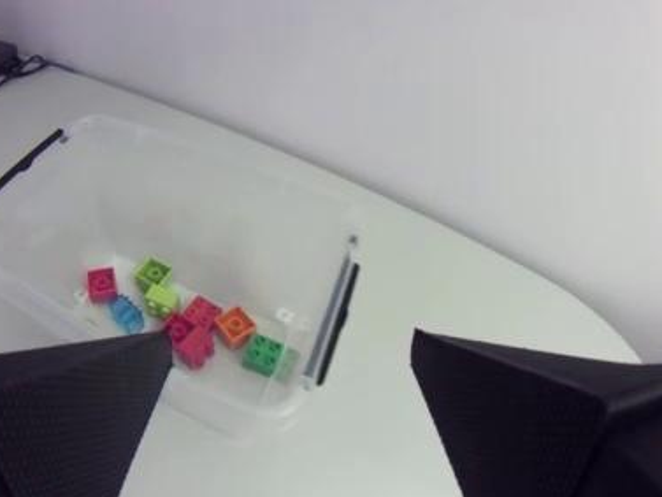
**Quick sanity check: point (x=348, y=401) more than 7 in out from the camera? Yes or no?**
Yes

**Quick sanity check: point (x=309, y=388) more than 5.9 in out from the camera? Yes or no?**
Yes

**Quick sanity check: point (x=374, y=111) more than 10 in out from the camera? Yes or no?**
Yes

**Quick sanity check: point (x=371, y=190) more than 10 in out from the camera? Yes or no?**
Yes

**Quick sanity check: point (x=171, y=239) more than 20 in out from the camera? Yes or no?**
No

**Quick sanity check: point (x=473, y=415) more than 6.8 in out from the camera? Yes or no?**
No

